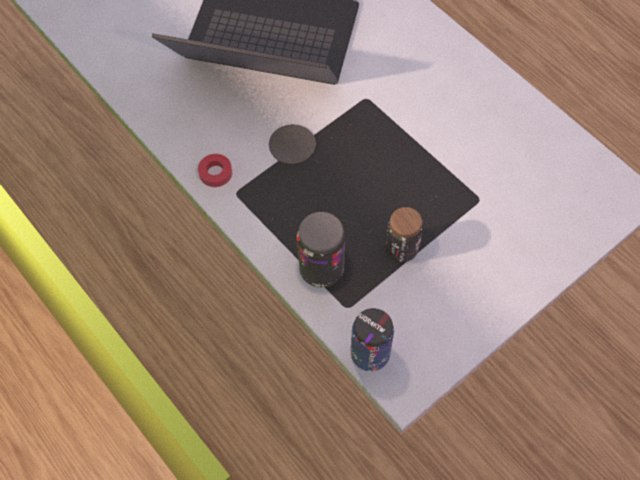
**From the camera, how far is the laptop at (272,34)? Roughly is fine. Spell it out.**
Six feet

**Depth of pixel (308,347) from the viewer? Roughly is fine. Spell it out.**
Seven feet

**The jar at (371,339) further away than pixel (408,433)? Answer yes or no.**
No

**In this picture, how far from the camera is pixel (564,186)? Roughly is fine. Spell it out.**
Six feet

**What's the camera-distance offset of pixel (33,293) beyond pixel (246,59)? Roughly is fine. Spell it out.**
Two feet

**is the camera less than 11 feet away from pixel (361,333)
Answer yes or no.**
Yes

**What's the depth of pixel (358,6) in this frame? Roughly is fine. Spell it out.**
Six feet

